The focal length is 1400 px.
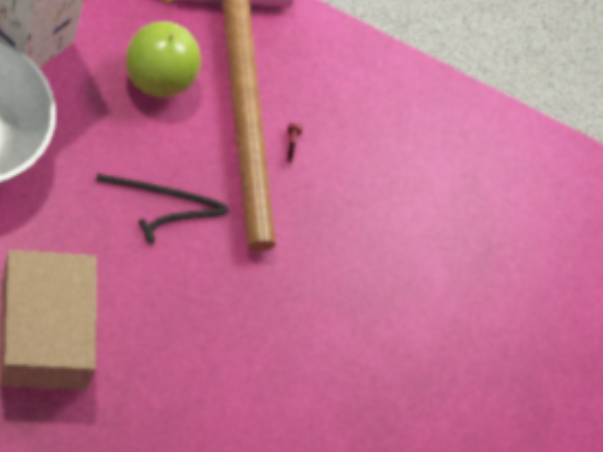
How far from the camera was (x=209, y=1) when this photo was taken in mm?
1303

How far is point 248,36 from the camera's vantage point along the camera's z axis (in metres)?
1.28

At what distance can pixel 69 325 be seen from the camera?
1.08 m

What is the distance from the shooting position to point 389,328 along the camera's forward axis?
3.986ft

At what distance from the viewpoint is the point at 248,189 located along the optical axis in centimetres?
121.2
